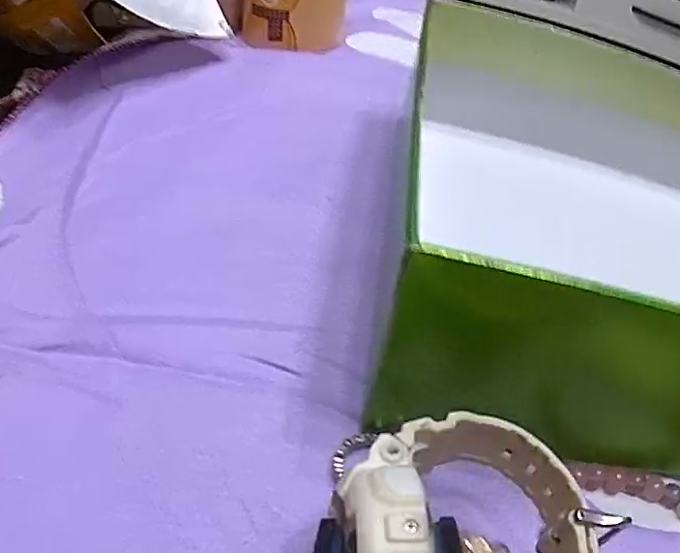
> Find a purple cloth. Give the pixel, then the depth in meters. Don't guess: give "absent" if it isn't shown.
(114, 389), 0.177 m
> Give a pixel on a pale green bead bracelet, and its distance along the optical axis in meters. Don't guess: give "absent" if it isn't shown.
absent
